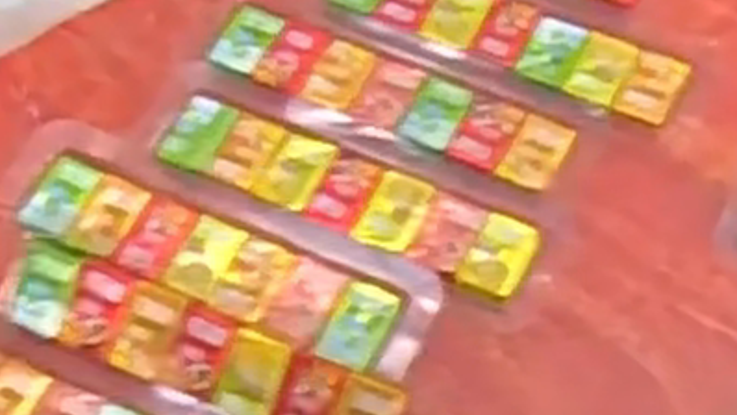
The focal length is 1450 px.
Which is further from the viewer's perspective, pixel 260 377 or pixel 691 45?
pixel 691 45

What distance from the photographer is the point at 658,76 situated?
0.454m

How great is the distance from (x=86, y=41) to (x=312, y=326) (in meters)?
0.137

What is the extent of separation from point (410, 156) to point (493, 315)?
5.9cm

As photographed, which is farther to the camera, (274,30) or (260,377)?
(274,30)

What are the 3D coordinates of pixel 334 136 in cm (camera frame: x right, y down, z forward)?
(-1.1, -2.2, 45.1)

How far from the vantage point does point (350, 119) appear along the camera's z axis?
454 mm

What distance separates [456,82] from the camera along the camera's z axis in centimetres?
45.8

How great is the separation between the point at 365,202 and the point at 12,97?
0.128 metres

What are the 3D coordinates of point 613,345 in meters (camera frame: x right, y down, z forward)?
(0.071, 0.040, 0.413)

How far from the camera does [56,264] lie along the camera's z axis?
1.388 ft

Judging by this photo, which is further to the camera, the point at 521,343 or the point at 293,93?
the point at 293,93

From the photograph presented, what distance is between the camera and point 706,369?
40.8 cm

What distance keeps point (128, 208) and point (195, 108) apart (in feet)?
0.134

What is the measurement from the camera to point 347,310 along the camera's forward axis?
1.374 feet

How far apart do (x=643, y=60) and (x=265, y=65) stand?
0.397 ft

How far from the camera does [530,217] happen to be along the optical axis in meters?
0.431

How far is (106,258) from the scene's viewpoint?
426 millimetres

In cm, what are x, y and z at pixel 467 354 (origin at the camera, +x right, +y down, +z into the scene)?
(2.8, 4.2, 41.5)

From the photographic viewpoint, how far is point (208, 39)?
478 mm

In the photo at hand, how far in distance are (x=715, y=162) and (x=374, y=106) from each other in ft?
0.352
